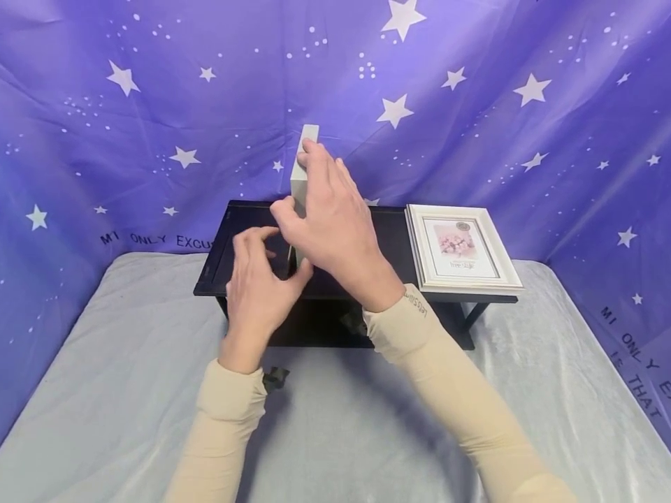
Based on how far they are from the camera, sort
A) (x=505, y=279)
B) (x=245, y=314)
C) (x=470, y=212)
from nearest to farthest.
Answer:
(x=245, y=314) → (x=505, y=279) → (x=470, y=212)

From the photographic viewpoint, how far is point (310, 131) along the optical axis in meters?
0.43

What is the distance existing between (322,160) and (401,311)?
0.622ft

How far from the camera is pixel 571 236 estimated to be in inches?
27.99

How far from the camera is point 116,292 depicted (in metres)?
0.66

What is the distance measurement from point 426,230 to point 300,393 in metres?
0.37

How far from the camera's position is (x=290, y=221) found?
1.104 feet

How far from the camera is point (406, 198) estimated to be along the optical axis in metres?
0.63

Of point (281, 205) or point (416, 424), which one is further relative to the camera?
point (416, 424)

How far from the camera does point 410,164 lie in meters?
0.55

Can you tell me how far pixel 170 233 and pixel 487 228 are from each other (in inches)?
24.82

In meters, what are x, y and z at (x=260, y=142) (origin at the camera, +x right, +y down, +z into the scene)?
(-0.125, -0.202, 0.546)

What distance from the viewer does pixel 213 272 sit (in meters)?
0.49

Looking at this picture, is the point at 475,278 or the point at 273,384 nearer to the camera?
the point at 273,384

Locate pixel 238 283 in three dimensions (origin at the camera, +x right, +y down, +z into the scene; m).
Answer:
(-0.122, 0.045, 0.412)

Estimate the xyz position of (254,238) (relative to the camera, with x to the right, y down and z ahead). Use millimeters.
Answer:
(-102, -18, 413)

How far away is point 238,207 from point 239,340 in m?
0.29

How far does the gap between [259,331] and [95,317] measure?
0.43m

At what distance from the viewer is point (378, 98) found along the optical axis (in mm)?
459

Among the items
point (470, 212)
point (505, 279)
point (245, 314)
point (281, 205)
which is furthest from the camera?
point (470, 212)

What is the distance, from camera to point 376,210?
636 millimetres

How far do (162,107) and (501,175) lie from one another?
55.6cm

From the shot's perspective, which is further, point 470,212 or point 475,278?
point 470,212
